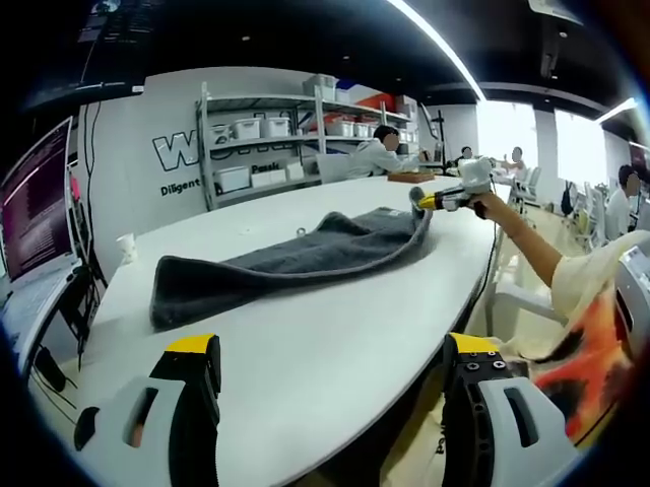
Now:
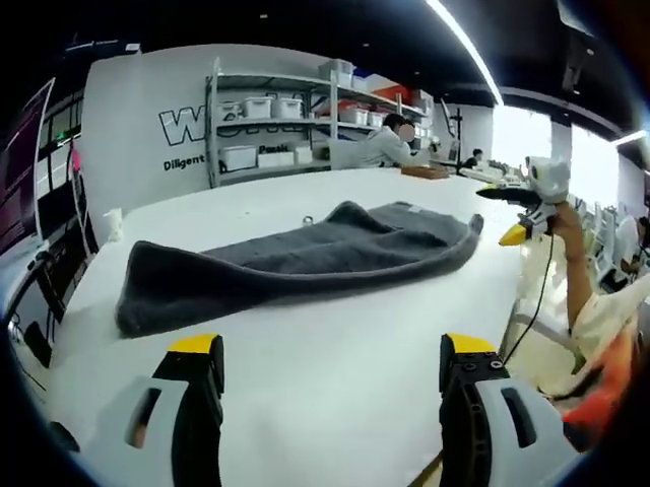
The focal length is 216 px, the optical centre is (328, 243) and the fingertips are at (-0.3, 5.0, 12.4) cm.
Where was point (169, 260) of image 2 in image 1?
[190, 269]
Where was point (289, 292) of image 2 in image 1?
[286, 287]
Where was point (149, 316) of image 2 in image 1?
[180, 311]
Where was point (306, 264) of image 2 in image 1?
[299, 263]
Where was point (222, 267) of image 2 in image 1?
[232, 271]
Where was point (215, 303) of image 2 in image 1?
[231, 299]
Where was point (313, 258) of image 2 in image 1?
[305, 258]
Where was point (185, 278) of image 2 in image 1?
[206, 281]
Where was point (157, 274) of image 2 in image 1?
[183, 280]
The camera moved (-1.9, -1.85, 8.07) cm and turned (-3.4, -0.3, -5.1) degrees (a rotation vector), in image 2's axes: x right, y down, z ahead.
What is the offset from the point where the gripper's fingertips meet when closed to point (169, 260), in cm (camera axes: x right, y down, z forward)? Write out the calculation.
Match in image 1: (190, 269)
Lens distortion: too large to triangulate
Estimated depth ≈ 21.6 cm
Right of the camera ≈ -20.1 cm
Down from the camera ≈ 2.1 cm
Offset = (right, down, depth) − fingertips = (-20.1, 2.1, 21.6) − (-0.3, 5.0, 12.4) = (-19.8, -2.9, 9.2) cm
Is that point where the fingertips would close? no
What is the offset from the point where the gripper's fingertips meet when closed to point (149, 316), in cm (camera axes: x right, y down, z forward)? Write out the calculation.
Match in image 1: (180, 311)
Lens distortion: too large to triangulate
Estimated depth ≈ 17.5 cm
Right of the camera ≈ -20.8 cm
Down from the camera ≈ 8.5 cm
Offset = (right, down, depth) − fingertips = (-20.8, 8.5, 17.5) − (-0.3, 5.0, 12.4) = (-20.5, 3.5, 5.1) cm
Is that point where the fingertips would close? no
